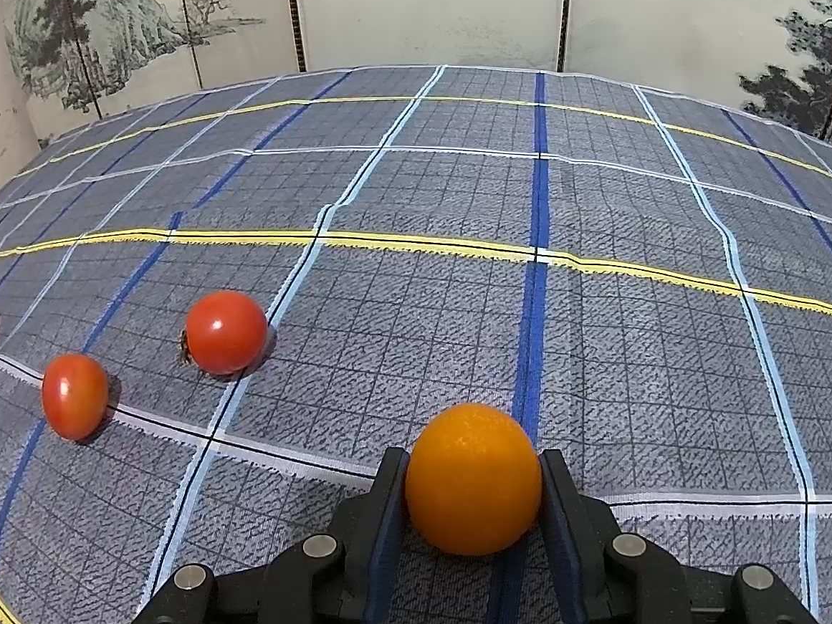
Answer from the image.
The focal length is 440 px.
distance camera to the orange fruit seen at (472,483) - 93 mm
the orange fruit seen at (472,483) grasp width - 32 mm
